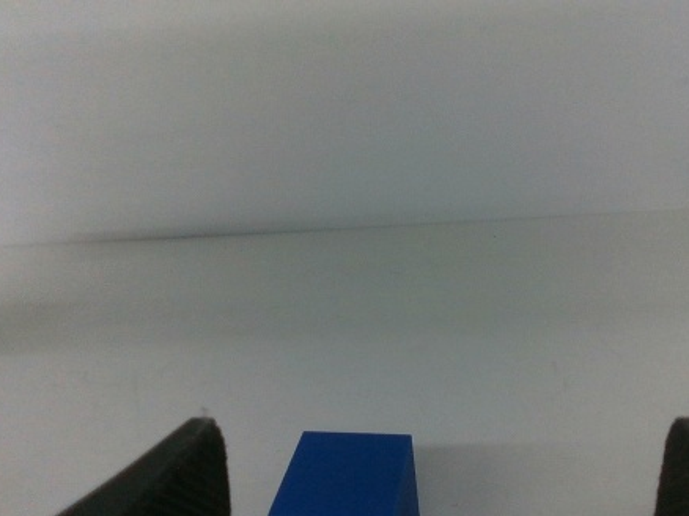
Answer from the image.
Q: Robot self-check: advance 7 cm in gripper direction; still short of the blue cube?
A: Yes
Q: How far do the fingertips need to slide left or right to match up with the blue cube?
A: 2.9 cm to the left
